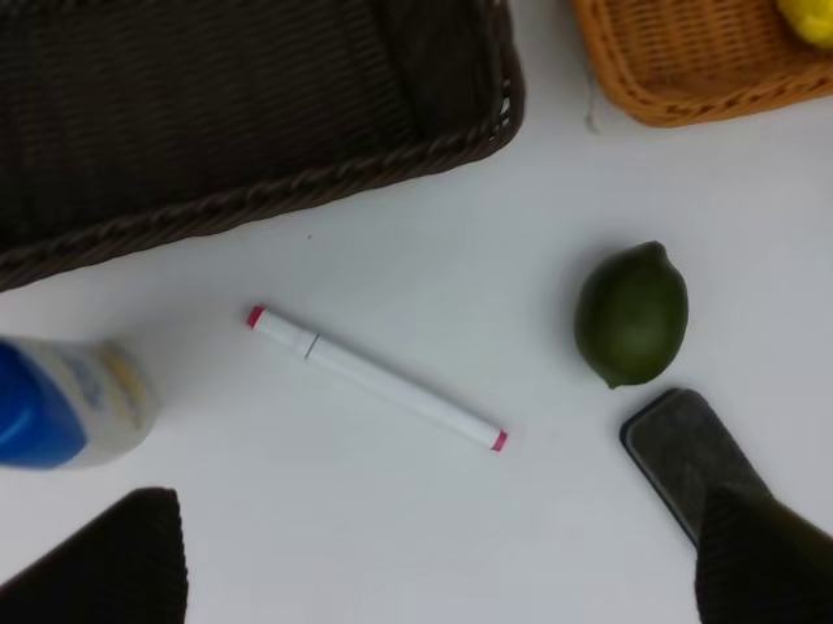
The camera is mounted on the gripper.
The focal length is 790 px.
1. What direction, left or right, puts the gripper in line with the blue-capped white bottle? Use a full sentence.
From the hand's current position, the blue-capped white bottle is to the left.
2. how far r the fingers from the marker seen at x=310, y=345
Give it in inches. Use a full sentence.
From the fingertips, the distance to the marker comes to 12.4 inches.
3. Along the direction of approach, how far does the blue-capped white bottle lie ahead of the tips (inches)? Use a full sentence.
Measured along the approach axis, the fingertips are short of the blue-capped white bottle by 6.3 inches.
